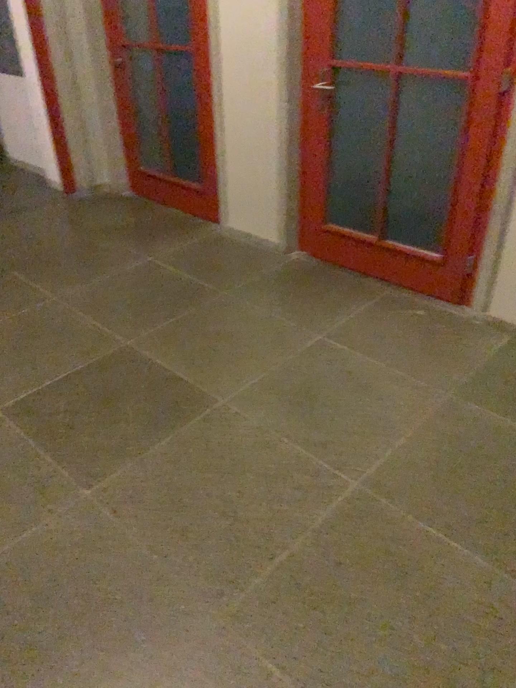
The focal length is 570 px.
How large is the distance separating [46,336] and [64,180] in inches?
85.6

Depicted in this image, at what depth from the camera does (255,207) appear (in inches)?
144

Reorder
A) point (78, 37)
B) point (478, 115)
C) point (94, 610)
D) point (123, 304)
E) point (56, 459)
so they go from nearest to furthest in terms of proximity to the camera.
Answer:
1. point (94, 610)
2. point (56, 459)
3. point (478, 115)
4. point (123, 304)
5. point (78, 37)

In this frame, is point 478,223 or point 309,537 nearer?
point 309,537

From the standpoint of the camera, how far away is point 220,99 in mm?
3492

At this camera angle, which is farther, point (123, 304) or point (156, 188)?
point (156, 188)

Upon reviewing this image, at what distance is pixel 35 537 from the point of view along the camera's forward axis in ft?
6.17

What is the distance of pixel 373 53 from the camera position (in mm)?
3834

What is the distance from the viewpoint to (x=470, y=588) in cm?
169

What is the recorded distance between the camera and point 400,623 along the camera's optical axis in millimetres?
1608

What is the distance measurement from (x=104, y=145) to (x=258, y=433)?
3.17 metres

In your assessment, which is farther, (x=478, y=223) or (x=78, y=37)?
(x=78, y=37)

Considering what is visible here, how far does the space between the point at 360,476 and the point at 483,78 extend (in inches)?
70.9

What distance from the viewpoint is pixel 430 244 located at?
3.07m

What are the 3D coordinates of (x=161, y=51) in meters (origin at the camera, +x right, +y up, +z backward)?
(-0.62, 1.86, -3.73)

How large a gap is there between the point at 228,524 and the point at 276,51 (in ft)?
8.09

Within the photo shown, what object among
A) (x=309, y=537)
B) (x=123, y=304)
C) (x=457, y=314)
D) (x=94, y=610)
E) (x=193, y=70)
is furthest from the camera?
(x=193, y=70)

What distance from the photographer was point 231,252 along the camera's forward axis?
3.69 metres

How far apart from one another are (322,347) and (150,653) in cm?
159

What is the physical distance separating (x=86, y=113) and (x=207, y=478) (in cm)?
340

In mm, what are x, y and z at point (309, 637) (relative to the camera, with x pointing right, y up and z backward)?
(144, -830, -1582)

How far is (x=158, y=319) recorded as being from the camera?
119 inches

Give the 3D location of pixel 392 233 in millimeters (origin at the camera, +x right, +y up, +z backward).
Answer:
(773, 586, -3264)
